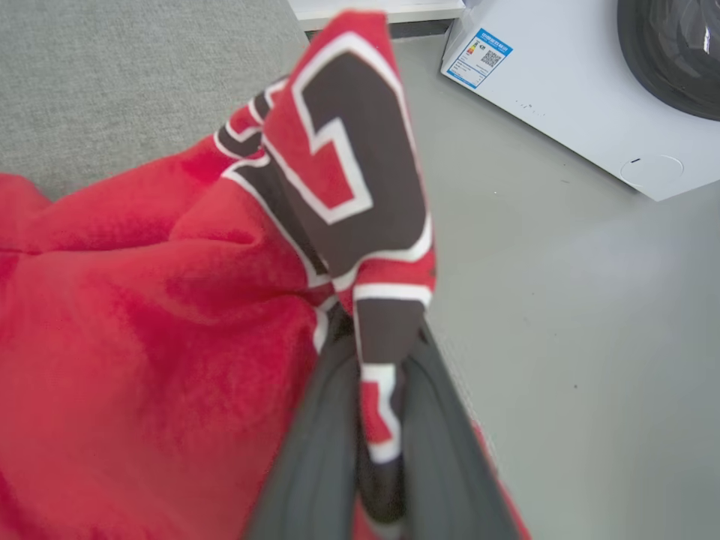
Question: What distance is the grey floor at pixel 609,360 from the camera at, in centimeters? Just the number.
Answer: 65.7

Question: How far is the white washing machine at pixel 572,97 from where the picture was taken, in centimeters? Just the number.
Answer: 65.4

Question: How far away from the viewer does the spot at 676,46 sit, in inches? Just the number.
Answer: 18.7

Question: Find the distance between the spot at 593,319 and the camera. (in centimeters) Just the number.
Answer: 67.9

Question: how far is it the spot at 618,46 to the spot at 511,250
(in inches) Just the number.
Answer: 14.5

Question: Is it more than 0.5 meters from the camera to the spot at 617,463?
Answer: yep

